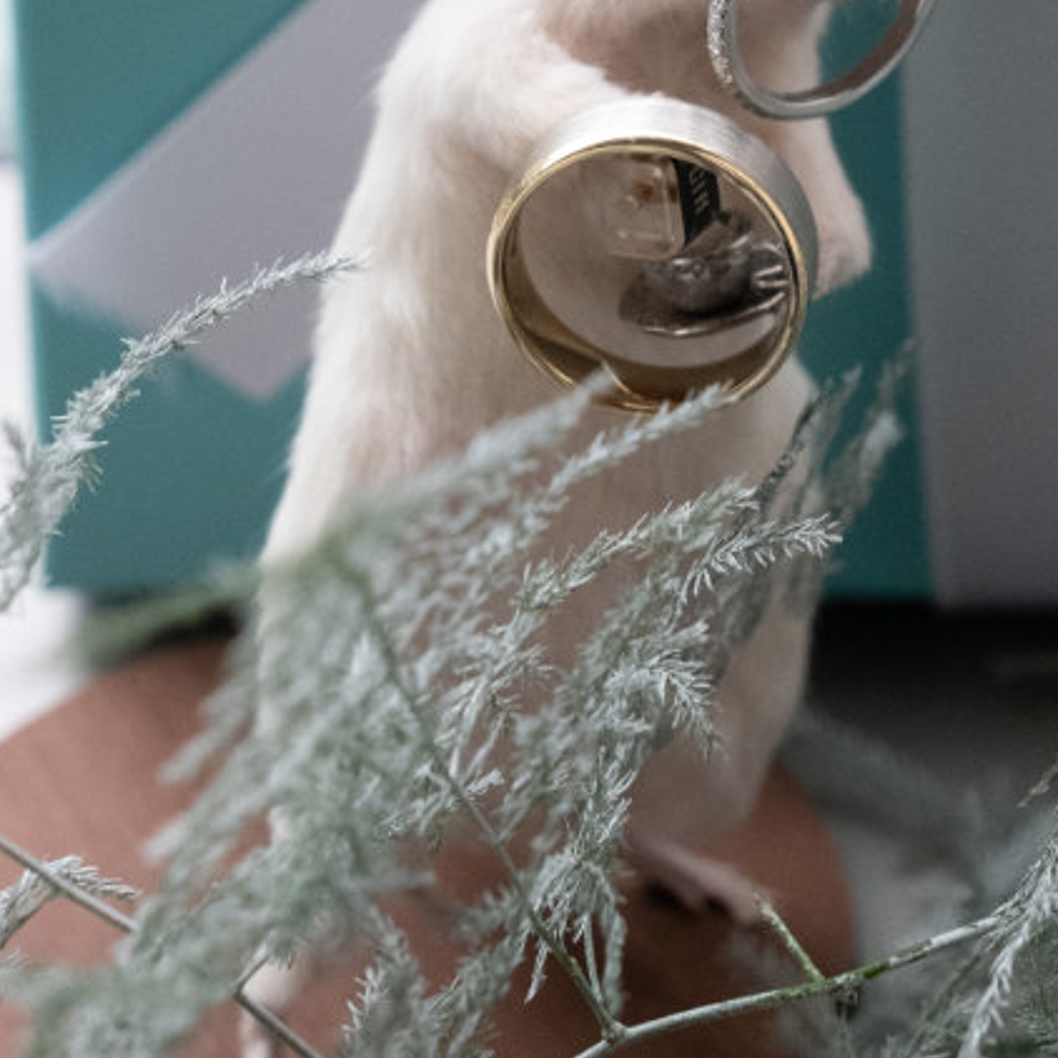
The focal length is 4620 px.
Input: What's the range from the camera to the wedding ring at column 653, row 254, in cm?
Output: Roughly 30.8 cm.
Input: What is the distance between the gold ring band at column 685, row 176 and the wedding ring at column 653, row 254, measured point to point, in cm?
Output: About 0.6 cm, straight-line.
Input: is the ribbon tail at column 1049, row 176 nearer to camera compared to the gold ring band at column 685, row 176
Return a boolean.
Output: false
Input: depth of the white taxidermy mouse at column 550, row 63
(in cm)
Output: Approximately 31.0 cm.
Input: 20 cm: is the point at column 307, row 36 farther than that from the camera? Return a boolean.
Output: true
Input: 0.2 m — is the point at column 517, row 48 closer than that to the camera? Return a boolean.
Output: false
